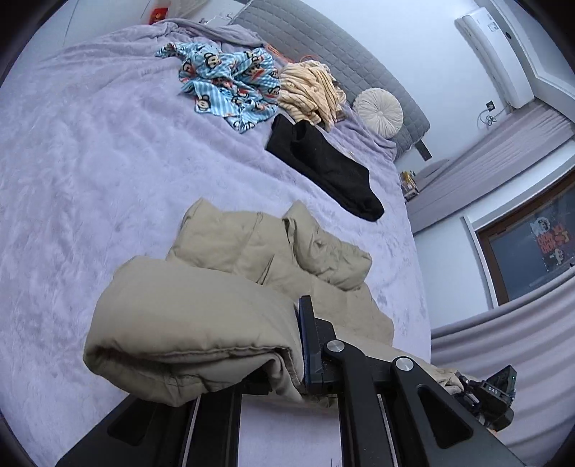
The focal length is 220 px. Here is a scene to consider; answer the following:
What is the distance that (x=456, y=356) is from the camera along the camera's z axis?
2.800 ft

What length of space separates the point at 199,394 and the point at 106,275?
286mm

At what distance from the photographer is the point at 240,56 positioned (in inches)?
20.10

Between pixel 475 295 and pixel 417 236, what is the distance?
787mm

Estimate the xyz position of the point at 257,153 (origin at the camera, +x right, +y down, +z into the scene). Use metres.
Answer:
(-0.079, -0.232, 0.525)

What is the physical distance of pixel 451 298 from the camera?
114.2 cm

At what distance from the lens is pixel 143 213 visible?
0.305 meters

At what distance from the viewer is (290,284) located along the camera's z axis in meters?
0.378

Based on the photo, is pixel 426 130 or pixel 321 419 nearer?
pixel 321 419

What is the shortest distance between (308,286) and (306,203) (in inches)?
9.99

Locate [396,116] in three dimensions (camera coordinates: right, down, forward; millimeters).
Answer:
(736, -885, 1216)

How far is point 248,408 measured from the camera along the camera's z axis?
0.260 metres

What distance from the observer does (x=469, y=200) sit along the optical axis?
50.26 inches

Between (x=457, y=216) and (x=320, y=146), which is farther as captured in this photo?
(x=457, y=216)

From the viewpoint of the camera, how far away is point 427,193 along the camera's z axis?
1.607 m

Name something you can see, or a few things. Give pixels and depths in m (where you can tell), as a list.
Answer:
- round cream cushion (377, 111): 1.207 m
- blue monkey-print cloth (230, 83): 0.554 m
- black garment (323, 162): 0.678 m
- lilac bed cover (90, 172)
- tan striped garment (309, 93): 0.790 m
- grey headboard (323, 47)

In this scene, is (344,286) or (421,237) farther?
(421,237)

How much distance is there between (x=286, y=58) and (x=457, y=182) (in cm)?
154.1
